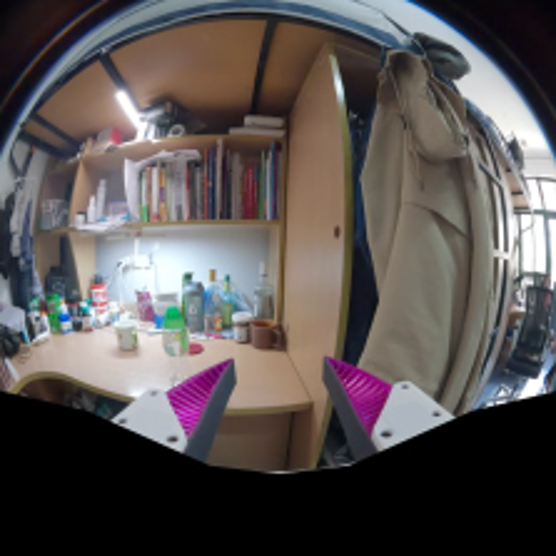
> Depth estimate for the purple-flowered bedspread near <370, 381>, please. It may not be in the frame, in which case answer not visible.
not visible
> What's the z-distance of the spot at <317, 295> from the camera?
48.4 centimeters
